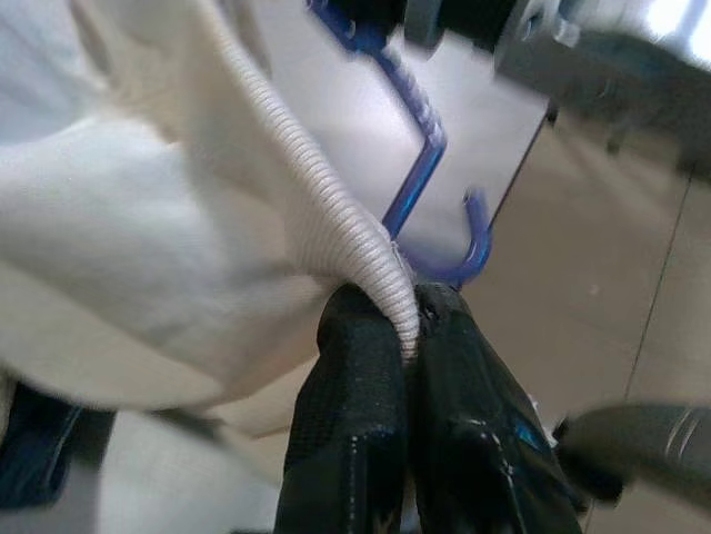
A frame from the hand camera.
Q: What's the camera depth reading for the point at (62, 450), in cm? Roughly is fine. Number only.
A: 24
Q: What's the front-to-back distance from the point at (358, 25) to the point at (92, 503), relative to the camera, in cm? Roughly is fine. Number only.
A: 6
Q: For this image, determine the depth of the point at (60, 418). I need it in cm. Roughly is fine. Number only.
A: 24
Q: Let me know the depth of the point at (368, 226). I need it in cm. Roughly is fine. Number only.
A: 7
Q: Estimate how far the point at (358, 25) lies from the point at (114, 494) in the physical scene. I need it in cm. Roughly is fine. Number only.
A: 25
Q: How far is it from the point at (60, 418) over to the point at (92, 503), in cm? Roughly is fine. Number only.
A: 5
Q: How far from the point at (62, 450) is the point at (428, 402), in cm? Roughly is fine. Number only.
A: 25
